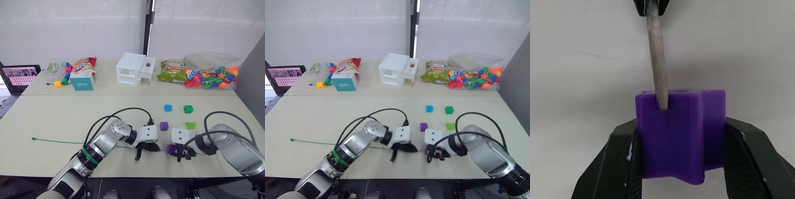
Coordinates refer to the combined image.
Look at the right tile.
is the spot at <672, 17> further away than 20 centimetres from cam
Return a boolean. false
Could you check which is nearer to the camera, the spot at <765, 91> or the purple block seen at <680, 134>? the purple block seen at <680, 134>
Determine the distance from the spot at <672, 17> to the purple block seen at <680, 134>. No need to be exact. about 5 centimetres
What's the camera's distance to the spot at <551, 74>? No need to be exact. about 10 centimetres
